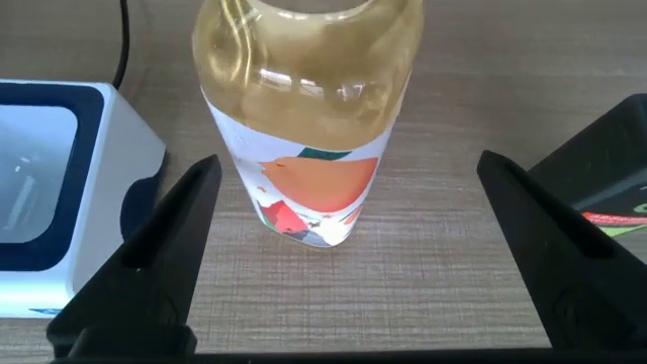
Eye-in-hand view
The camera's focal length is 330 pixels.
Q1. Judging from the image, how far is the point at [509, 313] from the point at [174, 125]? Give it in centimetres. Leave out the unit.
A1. 24.7

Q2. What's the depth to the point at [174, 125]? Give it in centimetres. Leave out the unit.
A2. 23.4

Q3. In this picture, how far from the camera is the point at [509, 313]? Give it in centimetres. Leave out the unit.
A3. 19.0

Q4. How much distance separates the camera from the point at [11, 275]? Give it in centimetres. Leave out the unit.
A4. 13.5

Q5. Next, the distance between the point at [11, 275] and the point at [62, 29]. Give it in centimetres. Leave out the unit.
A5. 22.2

